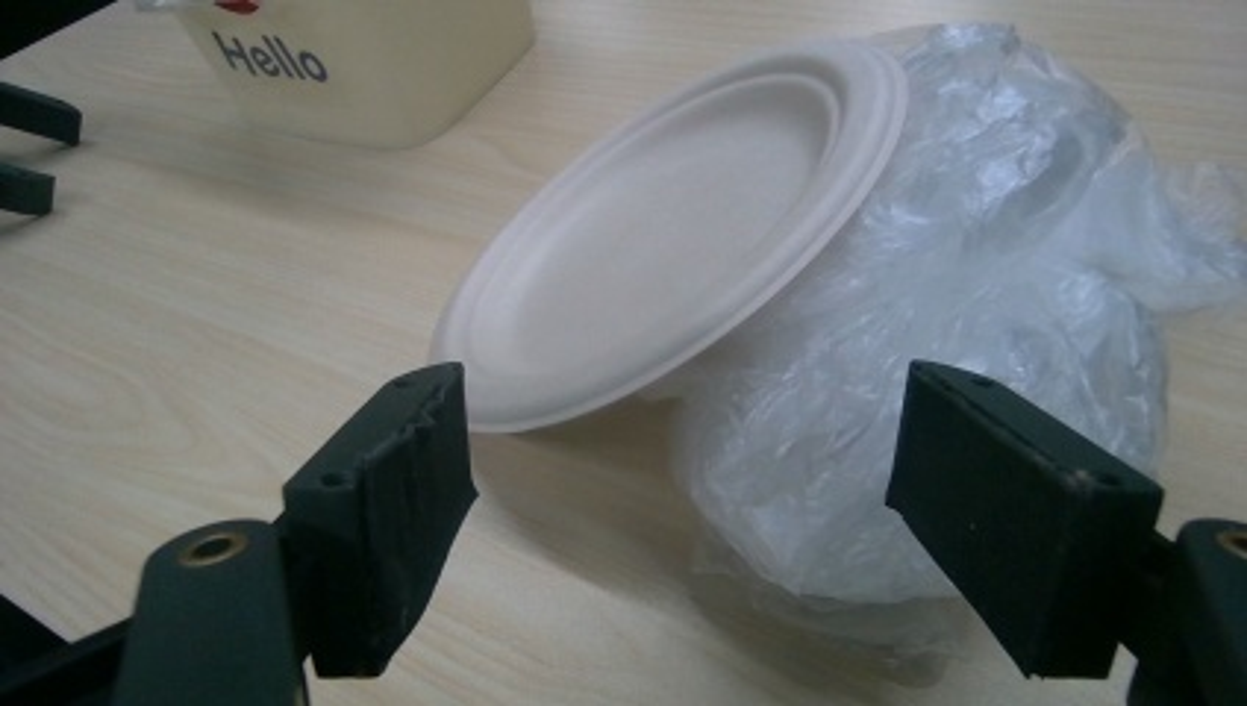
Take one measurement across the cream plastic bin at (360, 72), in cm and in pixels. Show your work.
Real span ≈ 15.2 cm
Edge pixels: (216, 73), (504, 73)
Apparent span = 504 - 216 = 288 px
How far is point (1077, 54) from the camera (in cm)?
31.4
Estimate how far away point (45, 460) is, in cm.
23.1
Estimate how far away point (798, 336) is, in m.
0.149
